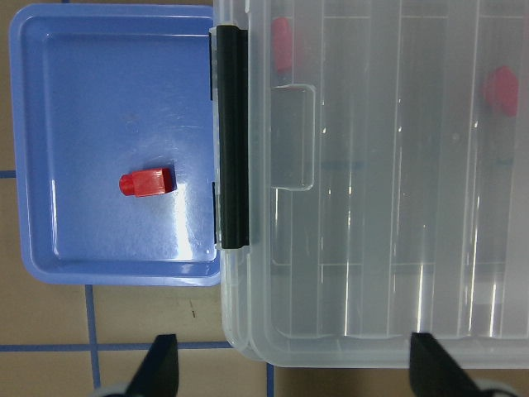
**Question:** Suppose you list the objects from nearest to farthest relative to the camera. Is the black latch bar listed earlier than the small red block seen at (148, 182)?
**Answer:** yes

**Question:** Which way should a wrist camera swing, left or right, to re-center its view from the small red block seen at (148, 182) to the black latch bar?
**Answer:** right

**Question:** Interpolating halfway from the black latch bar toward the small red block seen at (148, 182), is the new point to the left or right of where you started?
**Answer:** left

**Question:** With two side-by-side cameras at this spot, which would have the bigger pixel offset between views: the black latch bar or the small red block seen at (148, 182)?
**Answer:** the black latch bar

